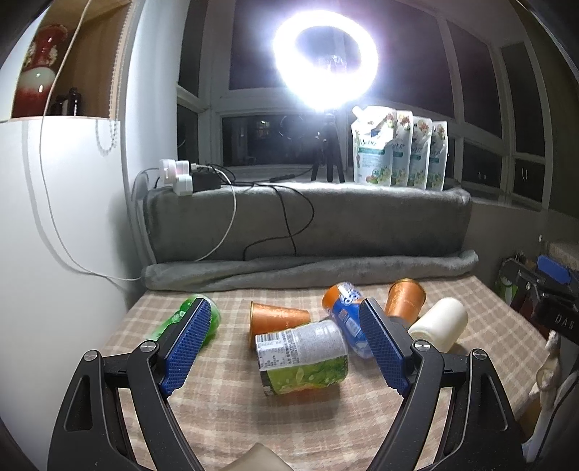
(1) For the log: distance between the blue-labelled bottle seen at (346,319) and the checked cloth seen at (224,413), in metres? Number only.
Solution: 0.206
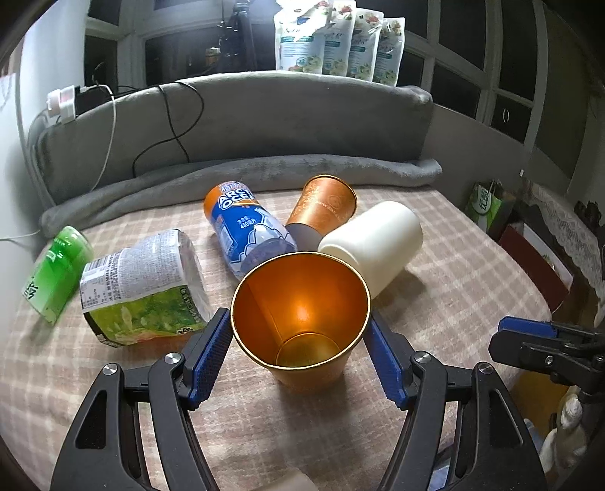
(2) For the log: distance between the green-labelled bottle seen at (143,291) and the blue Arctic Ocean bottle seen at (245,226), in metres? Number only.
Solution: 0.102
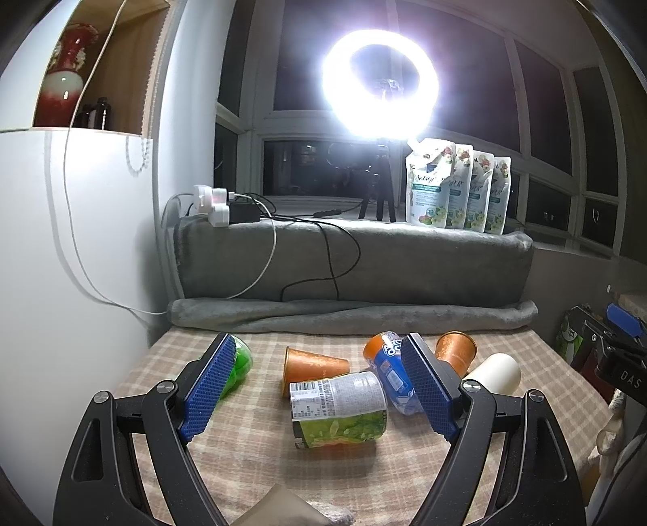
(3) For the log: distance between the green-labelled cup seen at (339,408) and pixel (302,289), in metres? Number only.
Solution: 0.287
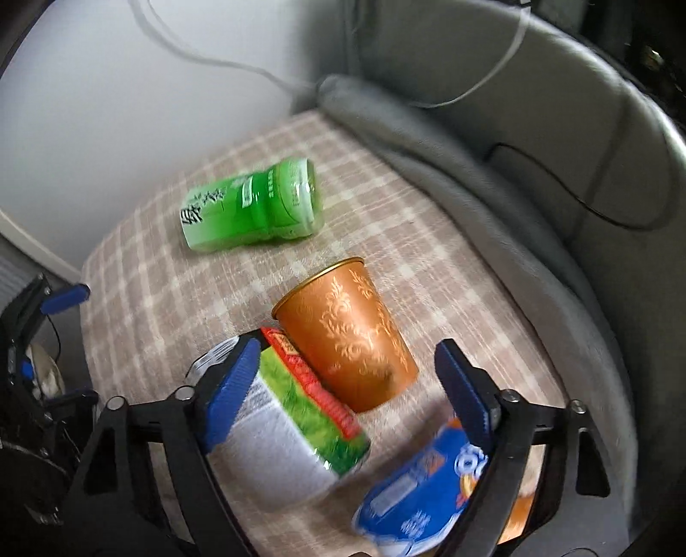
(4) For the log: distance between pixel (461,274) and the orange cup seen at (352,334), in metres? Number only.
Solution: 0.127
